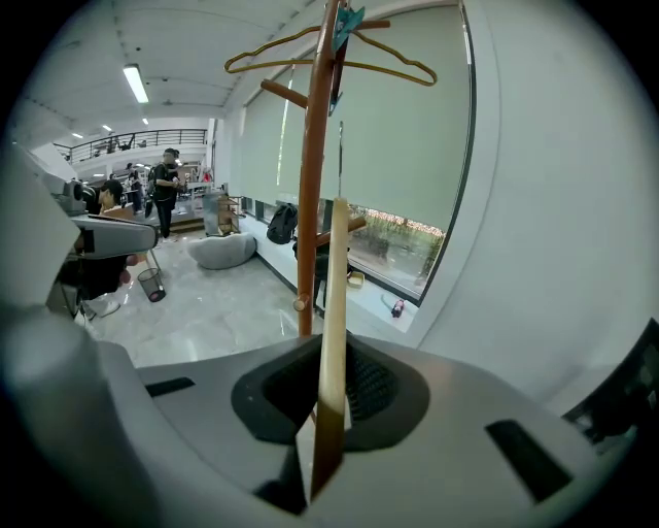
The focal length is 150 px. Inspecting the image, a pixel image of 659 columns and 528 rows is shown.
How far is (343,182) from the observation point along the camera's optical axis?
105.7 centimetres

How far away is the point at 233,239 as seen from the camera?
1631 millimetres

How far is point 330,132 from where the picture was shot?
1.018m

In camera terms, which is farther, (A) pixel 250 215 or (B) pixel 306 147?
(A) pixel 250 215

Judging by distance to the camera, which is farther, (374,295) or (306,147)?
(374,295)

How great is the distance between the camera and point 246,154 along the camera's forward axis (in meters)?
2.263

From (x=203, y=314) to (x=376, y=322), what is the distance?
138.5cm

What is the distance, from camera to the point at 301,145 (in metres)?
1.284

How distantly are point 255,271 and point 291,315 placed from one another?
840mm

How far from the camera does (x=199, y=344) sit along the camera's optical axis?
2.654ft

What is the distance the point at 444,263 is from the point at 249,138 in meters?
3.240

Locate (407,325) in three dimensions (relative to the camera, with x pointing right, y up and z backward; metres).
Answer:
(0.437, -0.389, -0.809)

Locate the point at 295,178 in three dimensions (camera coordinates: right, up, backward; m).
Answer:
(-0.381, 0.816, -1.462)

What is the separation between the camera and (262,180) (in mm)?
1993

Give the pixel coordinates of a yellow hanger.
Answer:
(387, 70)

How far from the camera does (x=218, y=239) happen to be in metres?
1.493

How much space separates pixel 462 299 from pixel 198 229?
4385 millimetres

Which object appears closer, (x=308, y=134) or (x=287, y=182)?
(x=308, y=134)
